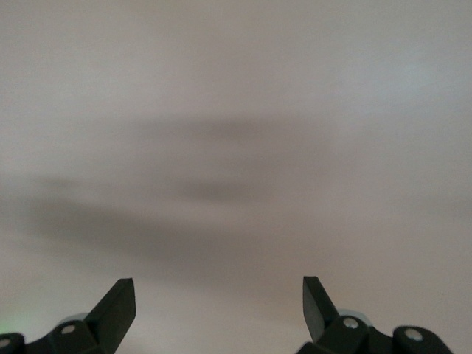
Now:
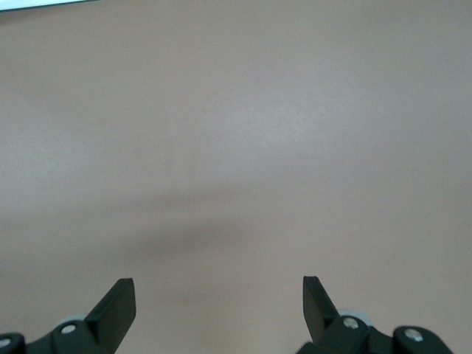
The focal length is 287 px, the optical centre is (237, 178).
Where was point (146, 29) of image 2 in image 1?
out of view
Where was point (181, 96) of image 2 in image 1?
[378, 29]
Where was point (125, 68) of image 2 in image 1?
out of view
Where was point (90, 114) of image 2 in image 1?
[222, 46]
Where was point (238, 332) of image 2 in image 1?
out of view
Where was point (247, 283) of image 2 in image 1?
hidden
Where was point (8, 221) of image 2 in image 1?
[102, 178]
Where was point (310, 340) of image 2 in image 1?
on the gripper
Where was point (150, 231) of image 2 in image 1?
[279, 231]
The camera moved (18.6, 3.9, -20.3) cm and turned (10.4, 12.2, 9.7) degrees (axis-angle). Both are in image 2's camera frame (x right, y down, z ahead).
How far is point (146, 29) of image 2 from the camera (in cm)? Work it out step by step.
Match in image 1: out of view, so can't triangulate
Depth by eye ≈ 59.5 cm
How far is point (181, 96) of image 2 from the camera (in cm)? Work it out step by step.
Match in image 1: (378, 29)
Lens distortion: small
With the camera's turn undone = (378, 29) rotated by (-10.4, -12.2, -9.7) degrees = (283, 84)
Disparity in x = 283 − 181 = 102 px
Pixels from centre = 283 − 237 = 46 px
Depth = (focal length × move right − pixels from centre × move ahead) / disparity = (287 × 18.6 − 46 × (-20.3)) / 102 = (5338.2 − (-933.8)) / 102 = 6272 / 102 = 61.5 cm
